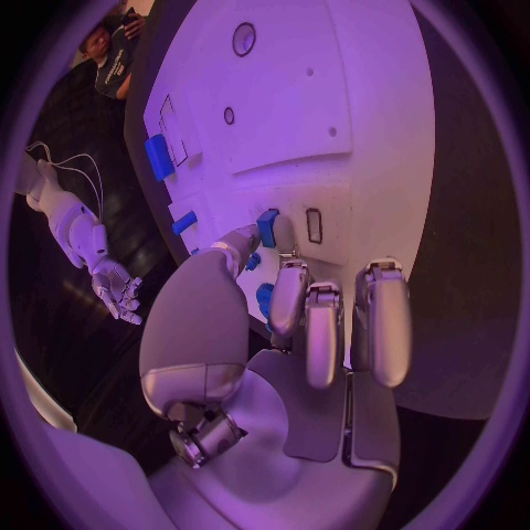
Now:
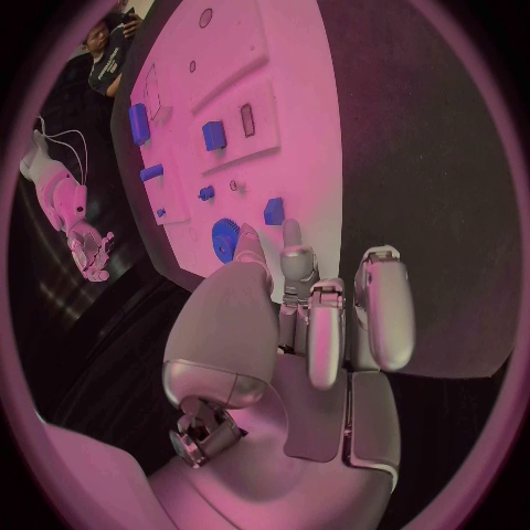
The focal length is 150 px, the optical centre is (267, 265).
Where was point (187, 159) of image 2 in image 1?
[226, 217]
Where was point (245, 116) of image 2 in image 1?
[312, 220]
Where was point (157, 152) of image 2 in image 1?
[185, 191]
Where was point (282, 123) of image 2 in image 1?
[353, 240]
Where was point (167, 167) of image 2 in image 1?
[201, 217]
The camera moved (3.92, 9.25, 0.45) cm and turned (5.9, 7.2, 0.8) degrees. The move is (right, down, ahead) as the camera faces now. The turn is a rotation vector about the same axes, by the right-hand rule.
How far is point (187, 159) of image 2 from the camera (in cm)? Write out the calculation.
Same point in image 1: (226, 217)
Lens distortion: too large to triangulate
Depth by eye: about 17.7 cm
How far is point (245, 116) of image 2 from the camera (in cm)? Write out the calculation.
Same point in image 1: (312, 220)
Lens distortion: too large to triangulate
Depth by eye: about 11.0 cm
